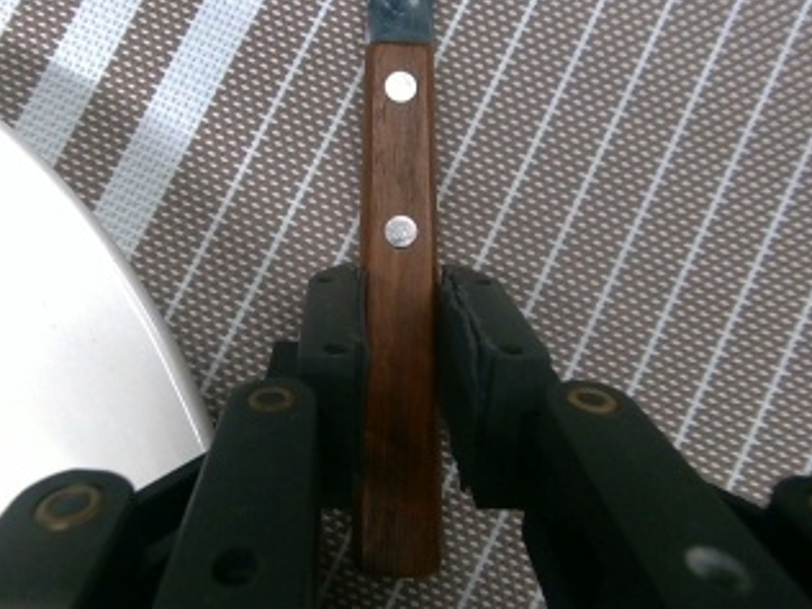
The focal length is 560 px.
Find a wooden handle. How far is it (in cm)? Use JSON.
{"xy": [397, 504], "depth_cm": 8.7}
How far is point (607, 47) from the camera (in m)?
0.115
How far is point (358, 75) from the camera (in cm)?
11.2
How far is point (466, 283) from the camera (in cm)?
8.9
